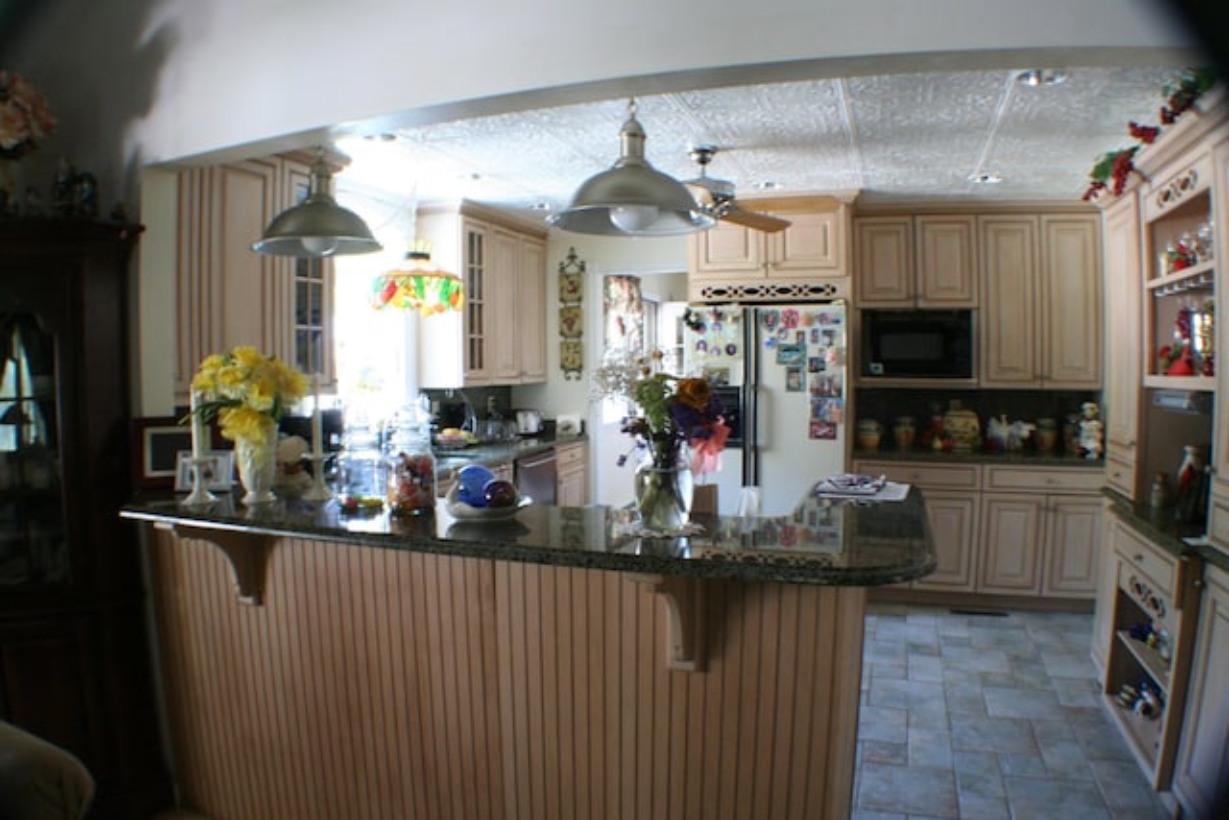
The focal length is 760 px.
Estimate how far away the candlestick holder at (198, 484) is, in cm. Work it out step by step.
Edge pixels: (202, 456), (195, 506)
Actual size ≈ 13.9 cm
Size in the image = √((202 - 195)² + (506 - 456)²) = 50 px
Depth = focal length · actual size / size in the image = 760 · 13.9 / 50 = 211.3 cm
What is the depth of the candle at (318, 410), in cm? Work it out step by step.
Edge pixels: (314, 372), (318, 459)
Actual size ≈ 24.7 cm
Size in the image = √((318 - 314)² + (459 - 372)²) = 87 px
Depth = focal length · actual size / size in the image = 760 · 24.7 / 87 = 215.8 cm
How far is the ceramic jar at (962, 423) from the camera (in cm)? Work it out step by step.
Edge pixels: (958, 399), (958, 453)
Actual size ≈ 32.0 cm
Size in the image = 453 - 399 = 54 px
Depth = focal length · actual size / size in the image = 760 · 32.0 / 54 = 450.4 cm
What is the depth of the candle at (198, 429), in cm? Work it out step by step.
Edge pixels: (197, 390), (201, 459)
Actual size ≈ 19.3 cm
Size in the image = √((201 - 197)² + (459 - 390)²) = 69 px
Depth = focal length · actual size / size in the image = 760 · 19.3 / 69 = 212.6 cm
